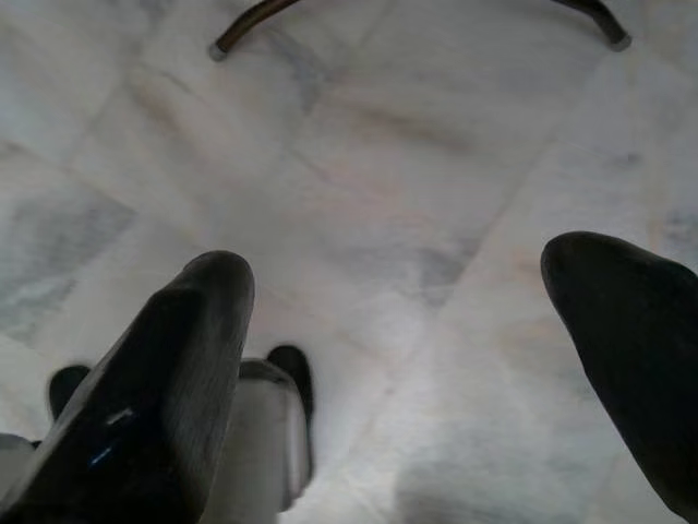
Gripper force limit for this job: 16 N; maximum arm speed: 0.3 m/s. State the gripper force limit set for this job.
The gripper force limit is 16 N.

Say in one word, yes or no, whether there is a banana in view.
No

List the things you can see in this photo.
I can see two dark gripper fingers, a pale marbled tile floor, two brownish metal leg ends at the top, and a pale object with dark rounded parts at the lower left.

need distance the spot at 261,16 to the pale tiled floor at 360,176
About 25.0 centimeters.

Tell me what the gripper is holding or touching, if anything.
The gripper isn't holding anything, as its fingers are apart with only open floor visible between them.

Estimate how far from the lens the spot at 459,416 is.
About 60.9 centimeters.

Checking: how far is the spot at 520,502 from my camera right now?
About 60.0 centimeters.

